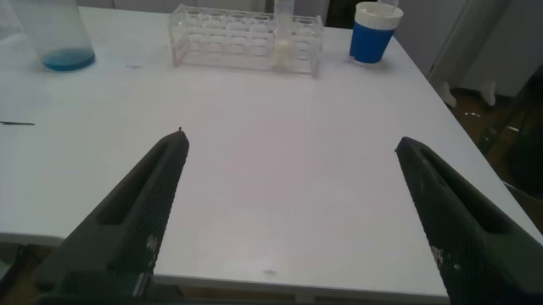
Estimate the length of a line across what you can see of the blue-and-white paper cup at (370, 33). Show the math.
Real size ≈ 6.4 cm
Edge pixels: (352, 31), (391, 37)
Size in the image = sqrt((391 - 352)^2 + (37 - 31)^2) = 39 px
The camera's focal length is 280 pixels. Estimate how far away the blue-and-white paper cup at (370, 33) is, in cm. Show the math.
Distance = focal length * real size / size in the image = 280 * 6.4 / 39 = 45.9 cm
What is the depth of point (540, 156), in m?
1.194
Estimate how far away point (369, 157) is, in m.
0.324
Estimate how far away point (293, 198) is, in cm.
27.5
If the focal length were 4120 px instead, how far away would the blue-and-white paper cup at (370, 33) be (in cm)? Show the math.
Distance = focal length * real size / size in the image = 4120 * 6.4 / 39 = 676.1 cm
